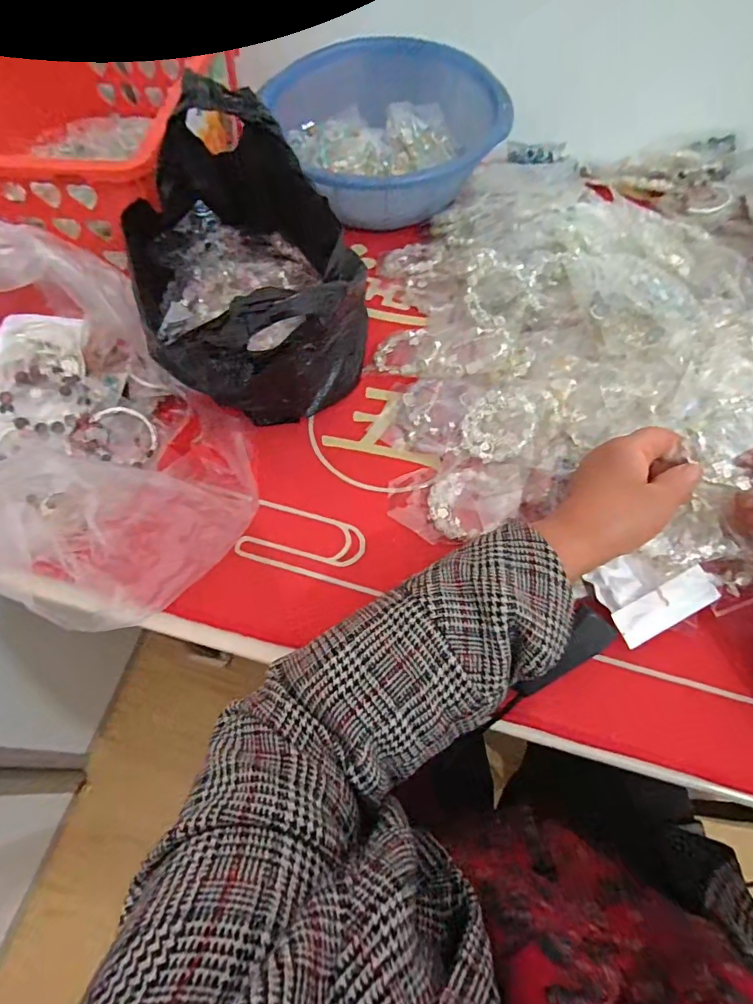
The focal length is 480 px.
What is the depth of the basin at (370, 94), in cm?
54.5
